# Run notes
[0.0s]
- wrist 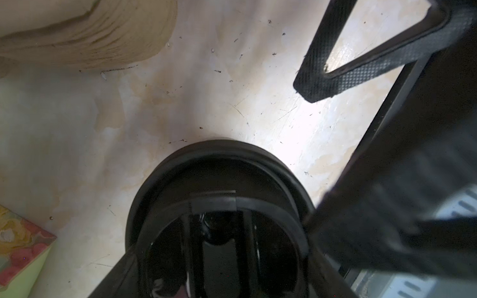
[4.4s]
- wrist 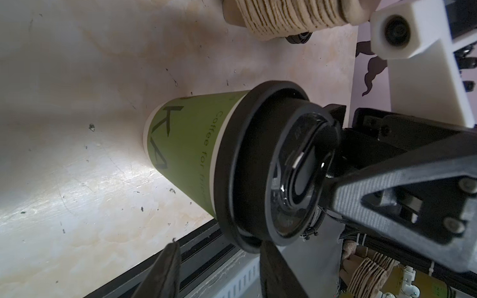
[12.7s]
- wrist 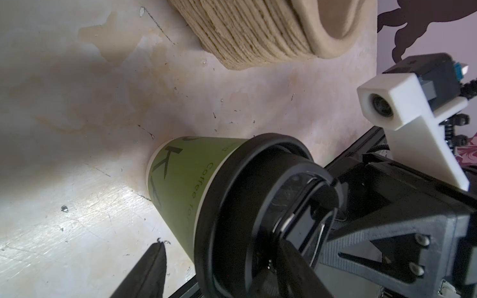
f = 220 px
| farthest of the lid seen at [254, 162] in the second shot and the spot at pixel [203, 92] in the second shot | The spot at pixel [203, 92] in the second shot. |
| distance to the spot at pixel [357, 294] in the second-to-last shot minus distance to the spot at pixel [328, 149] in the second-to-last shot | 24.2 inches. |
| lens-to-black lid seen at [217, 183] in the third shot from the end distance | 3.1 inches. |
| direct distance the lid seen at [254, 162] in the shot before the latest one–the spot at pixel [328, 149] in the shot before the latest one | 2.2 inches. |
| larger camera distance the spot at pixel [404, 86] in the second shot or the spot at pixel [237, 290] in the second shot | The spot at pixel [237, 290] in the second shot. |
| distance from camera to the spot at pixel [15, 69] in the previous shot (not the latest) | 4.1 inches. |
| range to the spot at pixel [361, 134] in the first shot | 8.3 inches. |
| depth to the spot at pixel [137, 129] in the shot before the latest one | 6.5 inches. |
